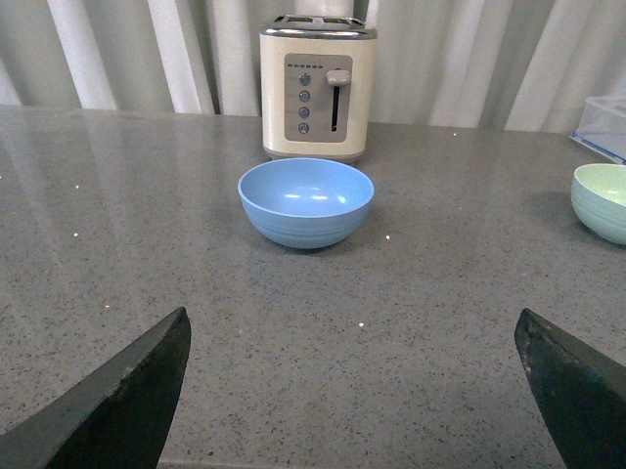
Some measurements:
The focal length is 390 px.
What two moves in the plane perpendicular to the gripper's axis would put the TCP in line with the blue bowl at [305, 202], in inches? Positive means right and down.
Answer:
(-0.6, +4.8)
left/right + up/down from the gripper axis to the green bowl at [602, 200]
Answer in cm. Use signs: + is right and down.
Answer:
(+28.9, +9.4)
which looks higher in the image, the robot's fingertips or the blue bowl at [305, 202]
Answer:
the blue bowl at [305, 202]
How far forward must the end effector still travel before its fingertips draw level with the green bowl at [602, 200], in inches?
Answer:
11.3
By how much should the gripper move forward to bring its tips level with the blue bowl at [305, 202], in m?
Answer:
0.340
